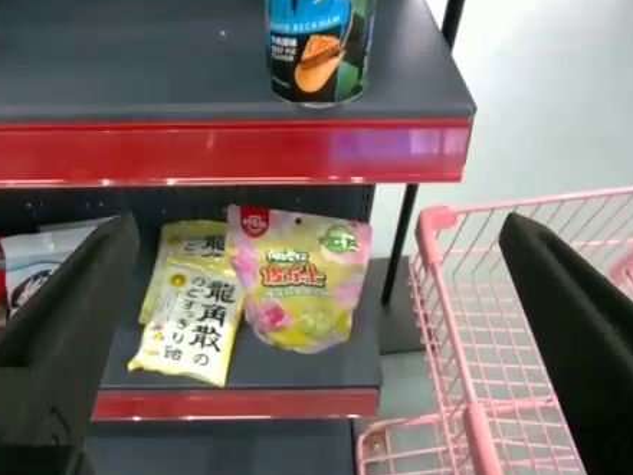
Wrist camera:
Which is further into the scene, point x=564, y=42 or point x=255, y=241?
point x=564, y=42
Which is further into the scene, point x=320, y=23 or the pink cart near x=482, y=442?
the pink cart near x=482, y=442
Which is further into the scene, point x=400, y=449 or point x=491, y=127?
point x=491, y=127
Which is further into the scene, point x=255, y=353 or point x=381, y=223?
point x=381, y=223
Say how far the pink cart near x=482, y=442 is from point x=564, y=42.
251.9 centimeters
